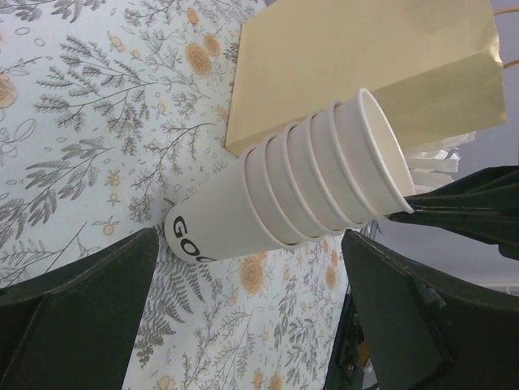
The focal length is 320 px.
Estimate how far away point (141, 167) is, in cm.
29.0
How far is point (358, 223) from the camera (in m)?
0.201
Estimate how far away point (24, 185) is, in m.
0.214
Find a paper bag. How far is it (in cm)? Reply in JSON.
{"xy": [426, 56], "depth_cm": 25.6}
